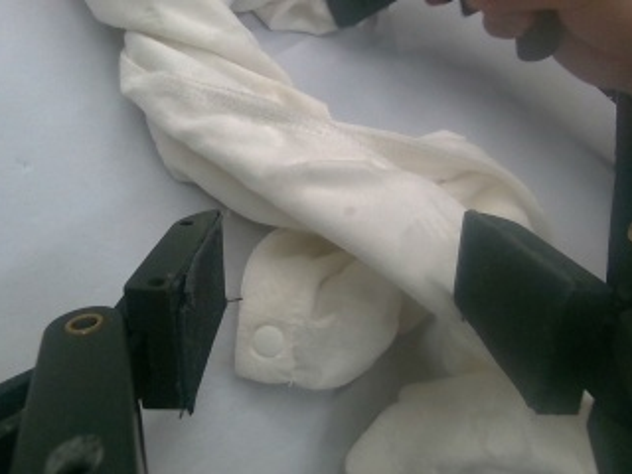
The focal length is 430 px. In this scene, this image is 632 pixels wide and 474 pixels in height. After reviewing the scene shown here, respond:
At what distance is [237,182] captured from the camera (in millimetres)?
137

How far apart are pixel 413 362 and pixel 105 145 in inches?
5.71

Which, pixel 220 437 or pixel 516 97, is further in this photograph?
pixel 516 97

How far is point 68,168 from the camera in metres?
0.145

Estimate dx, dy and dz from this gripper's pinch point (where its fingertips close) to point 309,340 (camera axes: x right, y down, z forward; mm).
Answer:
(-7, 30, 19)

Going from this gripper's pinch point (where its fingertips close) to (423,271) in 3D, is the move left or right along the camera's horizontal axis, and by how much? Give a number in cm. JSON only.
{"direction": "right", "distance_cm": 2.1}

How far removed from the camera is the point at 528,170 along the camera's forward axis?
0.915 ft

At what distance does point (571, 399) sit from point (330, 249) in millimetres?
87

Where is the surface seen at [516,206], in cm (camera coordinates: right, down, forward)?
(6.4, -1.0, 14.0)

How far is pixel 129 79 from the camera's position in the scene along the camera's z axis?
0.148 metres

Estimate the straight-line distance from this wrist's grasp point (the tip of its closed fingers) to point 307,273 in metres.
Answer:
0.033

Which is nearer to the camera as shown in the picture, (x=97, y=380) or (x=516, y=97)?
(x=97, y=380)

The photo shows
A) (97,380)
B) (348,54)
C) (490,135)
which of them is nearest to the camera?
(97,380)

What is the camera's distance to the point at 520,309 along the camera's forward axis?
0.266ft

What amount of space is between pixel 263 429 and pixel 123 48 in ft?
0.535

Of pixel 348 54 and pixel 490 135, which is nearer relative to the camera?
pixel 348 54

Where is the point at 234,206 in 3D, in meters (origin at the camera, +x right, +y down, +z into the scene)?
(-0.029, -0.011, 0.151)

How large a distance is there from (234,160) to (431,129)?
16.7cm

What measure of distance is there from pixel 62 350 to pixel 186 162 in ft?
0.323

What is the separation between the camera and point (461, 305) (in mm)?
100

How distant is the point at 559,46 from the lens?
238mm

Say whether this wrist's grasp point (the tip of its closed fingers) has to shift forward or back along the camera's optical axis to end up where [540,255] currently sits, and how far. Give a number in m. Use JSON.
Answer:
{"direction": "back", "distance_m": 0.034}

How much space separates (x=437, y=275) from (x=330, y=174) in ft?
0.120

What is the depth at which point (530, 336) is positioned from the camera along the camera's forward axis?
0.078m

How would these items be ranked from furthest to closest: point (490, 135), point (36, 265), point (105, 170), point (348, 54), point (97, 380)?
point (490, 135)
point (348, 54)
point (105, 170)
point (36, 265)
point (97, 380)

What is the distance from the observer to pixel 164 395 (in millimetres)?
72

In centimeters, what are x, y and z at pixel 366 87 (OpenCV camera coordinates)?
(2.8, -8.5, 24.4)
